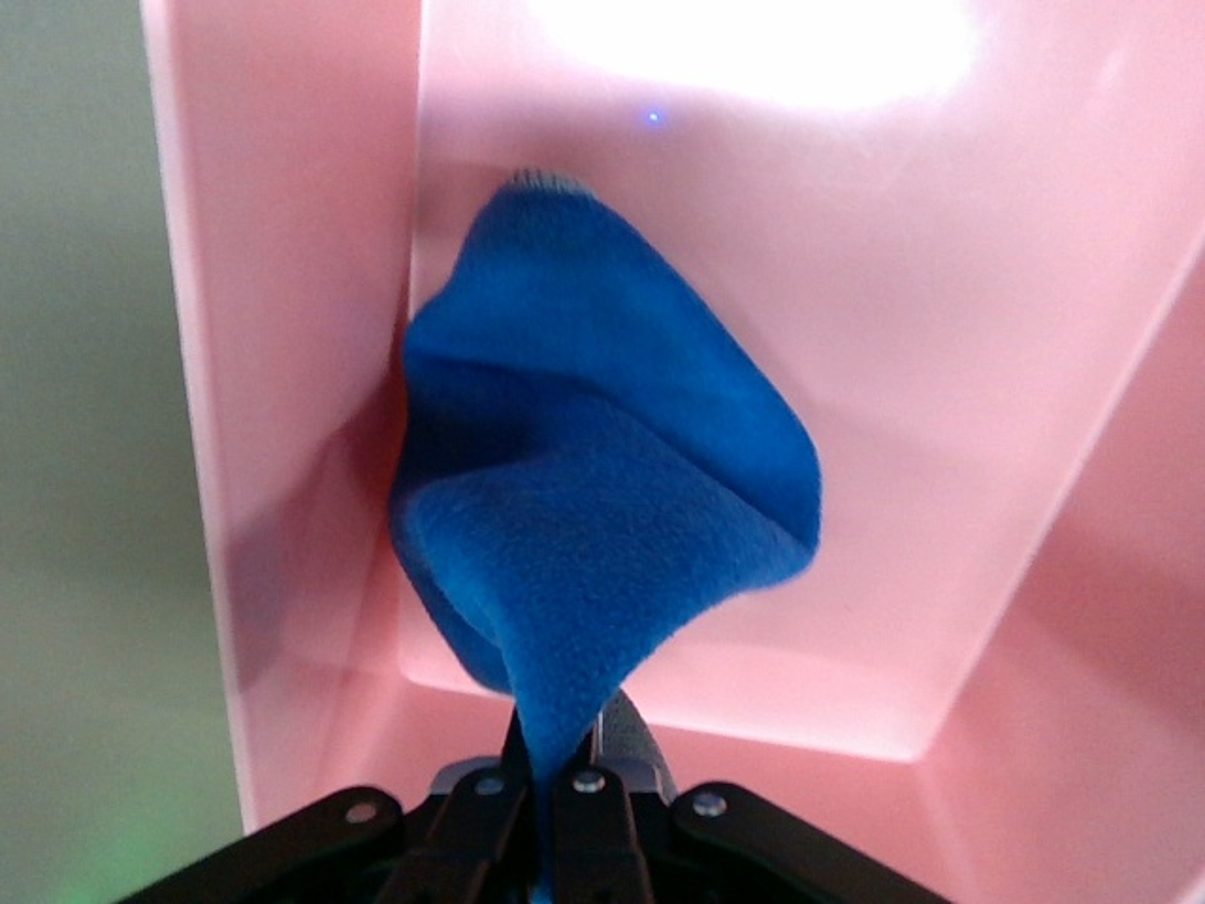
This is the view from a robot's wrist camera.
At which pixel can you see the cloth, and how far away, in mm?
[592, 492], 157 mm

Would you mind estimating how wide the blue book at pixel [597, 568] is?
No blue book in view

